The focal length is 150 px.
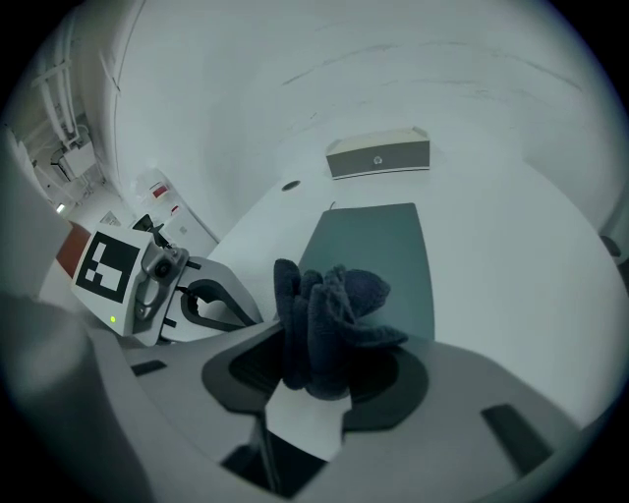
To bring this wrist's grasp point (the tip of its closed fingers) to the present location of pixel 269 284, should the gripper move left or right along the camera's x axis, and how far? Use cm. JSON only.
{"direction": "left", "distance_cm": 5.6}

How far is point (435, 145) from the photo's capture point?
29.9 cm

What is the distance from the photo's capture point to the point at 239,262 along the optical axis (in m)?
0.266

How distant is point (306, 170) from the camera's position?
0.513 metres

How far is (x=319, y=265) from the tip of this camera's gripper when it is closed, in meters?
0.081

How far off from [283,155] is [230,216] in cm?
63.0

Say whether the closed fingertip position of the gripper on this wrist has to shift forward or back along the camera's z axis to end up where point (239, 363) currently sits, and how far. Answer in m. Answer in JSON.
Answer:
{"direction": "back", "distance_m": 0.050}

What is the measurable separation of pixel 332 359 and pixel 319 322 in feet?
0.083

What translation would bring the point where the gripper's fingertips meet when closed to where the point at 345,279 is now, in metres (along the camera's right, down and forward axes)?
(0.029, -0.032, 0.002)

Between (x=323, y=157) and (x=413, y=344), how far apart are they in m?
0.535

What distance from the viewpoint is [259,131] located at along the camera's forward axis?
0.433 m

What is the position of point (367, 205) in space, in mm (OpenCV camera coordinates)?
(91, -79, 248)

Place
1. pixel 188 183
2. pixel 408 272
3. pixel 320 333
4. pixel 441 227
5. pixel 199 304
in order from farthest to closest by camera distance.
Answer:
pixel 188 183, pixel 199 304, pixel 441 227, pixel 408 272, pixel 320 333

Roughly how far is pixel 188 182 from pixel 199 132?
1.472 feet

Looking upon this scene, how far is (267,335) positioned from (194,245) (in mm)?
1436

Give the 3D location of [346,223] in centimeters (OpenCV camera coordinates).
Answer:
(4.6, -4.0, 21.3)

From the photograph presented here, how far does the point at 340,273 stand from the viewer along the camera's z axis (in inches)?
4.30

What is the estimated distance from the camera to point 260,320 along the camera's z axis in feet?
0.475

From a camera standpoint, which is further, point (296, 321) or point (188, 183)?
point (188, 183)

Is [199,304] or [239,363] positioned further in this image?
[199,304]

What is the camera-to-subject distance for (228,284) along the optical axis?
0.144m

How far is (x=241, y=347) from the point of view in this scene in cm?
6.5

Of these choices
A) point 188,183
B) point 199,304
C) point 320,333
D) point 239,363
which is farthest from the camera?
point 188,183

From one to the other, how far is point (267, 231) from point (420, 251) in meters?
0.274

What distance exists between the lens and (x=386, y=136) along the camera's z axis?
298 millimetres

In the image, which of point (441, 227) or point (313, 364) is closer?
point (313, 364)

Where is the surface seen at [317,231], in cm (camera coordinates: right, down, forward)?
(0.4, -3.0, 22.5)
